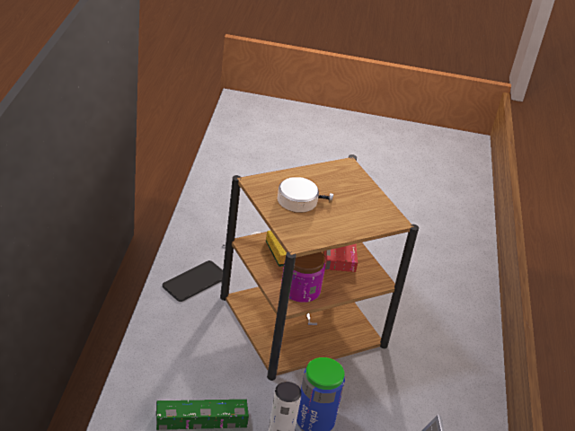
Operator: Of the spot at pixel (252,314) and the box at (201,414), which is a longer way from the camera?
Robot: I'd go with the spot at pixel (252,314).
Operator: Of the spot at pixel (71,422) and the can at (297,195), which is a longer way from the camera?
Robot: I'd go with the spot at pixel (71,422).
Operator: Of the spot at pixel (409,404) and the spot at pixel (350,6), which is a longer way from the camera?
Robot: I'd go with the spot at pixel (350,6).
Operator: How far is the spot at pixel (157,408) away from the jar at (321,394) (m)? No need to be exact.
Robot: 0.3 m or so.
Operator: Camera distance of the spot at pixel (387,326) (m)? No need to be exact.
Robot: The spot at pixel (387,326) sits about 2.1 m away.
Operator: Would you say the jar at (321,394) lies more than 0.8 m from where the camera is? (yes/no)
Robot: Yes.
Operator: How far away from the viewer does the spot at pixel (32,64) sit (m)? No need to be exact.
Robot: It's about 2.1 m away.
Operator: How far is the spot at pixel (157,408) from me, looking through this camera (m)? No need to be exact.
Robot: Roughly 1.9 m from the viewpoint.
